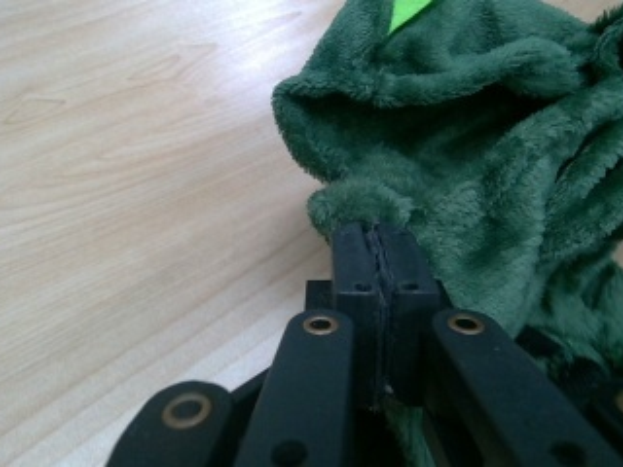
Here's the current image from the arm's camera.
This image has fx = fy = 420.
The fleece at (497, 146) is how far from the camera, in mm? Reply in plain English. It may not be in the frame, in which case answer "n/a". -> Measured from the camera, the fleece at (497, 146) is 120 millimetres away.
i need the depth for the point at (402, 275)
I need it in mm. Reply in plain English. -> Measured from the camera, the point at (402, 275) is 82 millimetres away.
Between the point at (575, 123) and the point at (187, 174), how much farther out is the latter, in mm? Reply in plain English. -> The difference in camera distance, the point at (187, 174) minus the point at (575, 123), is 93 millimetres.
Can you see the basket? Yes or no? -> No
